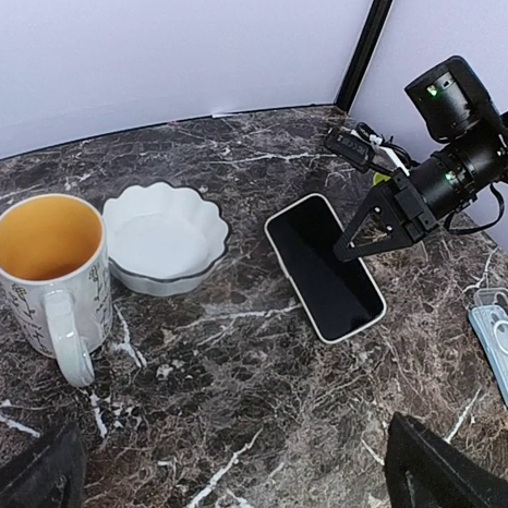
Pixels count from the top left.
Looking at the picture, is the pale-edged phone to the right or to the left of the fingertips?
Answer:
right
As seen in the frame, on which horizontal side of the flowered mug are the fingertips?
Answer:
right
Would moving right or moving left take the gripper toward the white scalloped bowl at pixel <167, 234>?
Answer:
left
